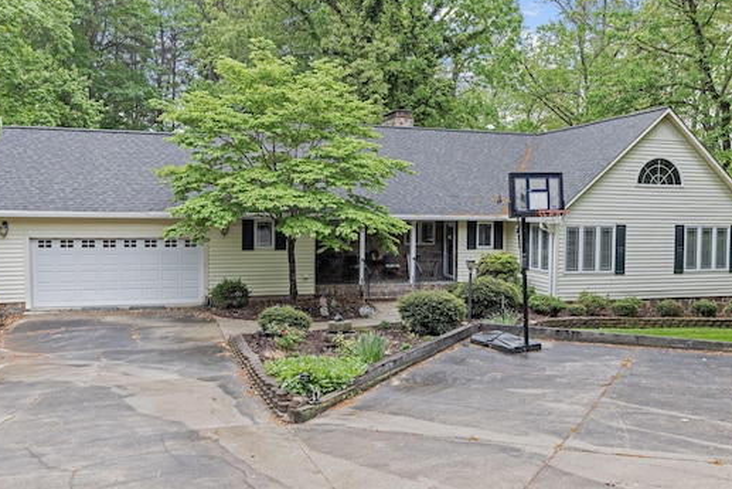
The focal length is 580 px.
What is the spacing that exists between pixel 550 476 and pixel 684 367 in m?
5.47

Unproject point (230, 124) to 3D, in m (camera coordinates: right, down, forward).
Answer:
(-3.04, -2.70, 13.00)

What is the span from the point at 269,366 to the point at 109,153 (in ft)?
36.3

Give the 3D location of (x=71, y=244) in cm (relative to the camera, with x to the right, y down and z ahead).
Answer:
(-766, -1, 1521)

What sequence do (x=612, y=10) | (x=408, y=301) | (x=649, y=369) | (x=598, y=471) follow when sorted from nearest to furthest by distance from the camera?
(x=598, y=471) < (x=649, y=369) < (x=408, y=301) < (x=612, y=10)

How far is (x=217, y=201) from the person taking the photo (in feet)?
43.2

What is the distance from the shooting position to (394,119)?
21.9 m

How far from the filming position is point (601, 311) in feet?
52.0

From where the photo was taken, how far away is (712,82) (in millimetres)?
21774

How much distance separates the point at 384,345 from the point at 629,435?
4540 mm

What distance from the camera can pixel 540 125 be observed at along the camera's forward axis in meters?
33.8

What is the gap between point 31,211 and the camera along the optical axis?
46.9 ft

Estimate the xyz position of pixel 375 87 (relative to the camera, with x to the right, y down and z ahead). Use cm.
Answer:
(43, -683, 2517)

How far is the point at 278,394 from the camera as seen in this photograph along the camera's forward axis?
7.88 m

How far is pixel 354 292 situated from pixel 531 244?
558 cm

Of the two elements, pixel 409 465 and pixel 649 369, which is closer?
pixel 409 465

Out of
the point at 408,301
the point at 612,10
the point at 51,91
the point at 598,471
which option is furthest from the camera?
the point at 612,10

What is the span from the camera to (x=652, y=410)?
754 cm

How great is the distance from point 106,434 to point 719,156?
22182mm

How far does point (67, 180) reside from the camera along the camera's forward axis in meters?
15.6

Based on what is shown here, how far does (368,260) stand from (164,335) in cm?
807

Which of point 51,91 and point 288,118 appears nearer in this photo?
point 288,118

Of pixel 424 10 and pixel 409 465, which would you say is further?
pixel 424 10
